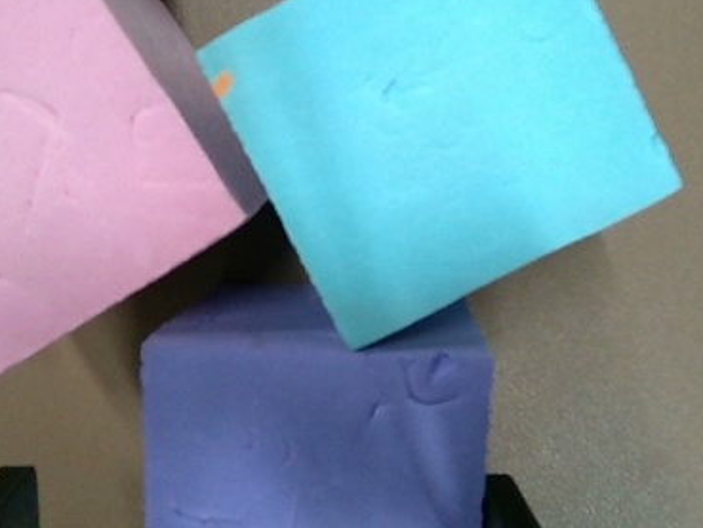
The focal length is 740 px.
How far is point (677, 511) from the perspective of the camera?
0.642 ft

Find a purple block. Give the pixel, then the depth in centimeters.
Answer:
(317, 498), 13.6 centimeters

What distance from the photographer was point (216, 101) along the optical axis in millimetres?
159

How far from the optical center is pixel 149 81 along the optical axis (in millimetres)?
123

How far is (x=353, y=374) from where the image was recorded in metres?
0.132

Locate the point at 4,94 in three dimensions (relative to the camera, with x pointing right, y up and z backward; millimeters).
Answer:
(-60, 29, -122)

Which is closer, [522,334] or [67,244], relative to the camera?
[67,244]

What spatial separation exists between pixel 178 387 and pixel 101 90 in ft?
0.178

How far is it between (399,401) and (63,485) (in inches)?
4.56

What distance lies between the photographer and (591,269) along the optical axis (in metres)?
0.185

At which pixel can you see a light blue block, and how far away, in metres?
(435,103), 0.122 metres

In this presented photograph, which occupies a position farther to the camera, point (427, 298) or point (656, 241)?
point (656, 241)

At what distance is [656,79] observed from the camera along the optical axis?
6.92 inches

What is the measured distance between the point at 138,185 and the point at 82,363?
8.6 cm

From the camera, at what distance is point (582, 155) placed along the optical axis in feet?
0.401

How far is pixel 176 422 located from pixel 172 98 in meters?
0.058

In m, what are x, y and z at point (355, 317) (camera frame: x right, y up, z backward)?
(0.000, -0.009, -0.129)

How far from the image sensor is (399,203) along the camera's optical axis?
12.5 cm
